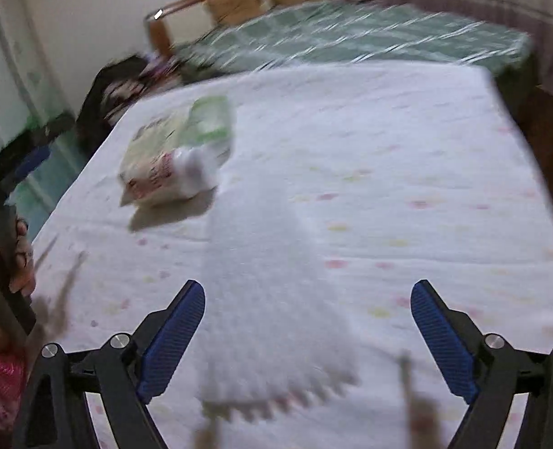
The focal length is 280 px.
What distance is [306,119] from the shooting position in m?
0.295

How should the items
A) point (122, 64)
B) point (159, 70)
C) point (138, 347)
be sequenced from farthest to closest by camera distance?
point (159, 70)
point (122, 64)
point (138, 347)

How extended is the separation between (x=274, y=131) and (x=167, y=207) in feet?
0.458

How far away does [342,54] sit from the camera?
956mm

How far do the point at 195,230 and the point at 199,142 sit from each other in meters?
0.099

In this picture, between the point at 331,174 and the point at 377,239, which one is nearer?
the point at 377,239

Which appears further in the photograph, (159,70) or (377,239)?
(159,70)

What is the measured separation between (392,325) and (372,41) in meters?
1.312

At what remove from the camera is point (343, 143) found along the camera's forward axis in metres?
0.249

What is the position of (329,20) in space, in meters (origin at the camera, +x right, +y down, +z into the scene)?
(0.333, -1.428, 1.549)

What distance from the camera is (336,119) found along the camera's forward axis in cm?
27.9

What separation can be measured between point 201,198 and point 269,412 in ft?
0.616

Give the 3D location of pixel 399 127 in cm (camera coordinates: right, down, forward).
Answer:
(12.0, -9.6, 24.4)

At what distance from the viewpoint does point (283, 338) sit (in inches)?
5.83

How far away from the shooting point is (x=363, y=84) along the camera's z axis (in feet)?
0.995

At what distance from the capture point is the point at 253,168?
0.259 m

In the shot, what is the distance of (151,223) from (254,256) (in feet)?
0.392

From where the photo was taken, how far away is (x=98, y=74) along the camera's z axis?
148.8cm

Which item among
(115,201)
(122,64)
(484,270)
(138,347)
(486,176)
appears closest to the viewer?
(138,347)

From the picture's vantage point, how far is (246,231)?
0.209 metres

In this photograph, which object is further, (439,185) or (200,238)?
(200,238)

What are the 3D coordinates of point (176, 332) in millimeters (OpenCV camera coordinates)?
(-36, 38, 89)

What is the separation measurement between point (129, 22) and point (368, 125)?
2.336 meters
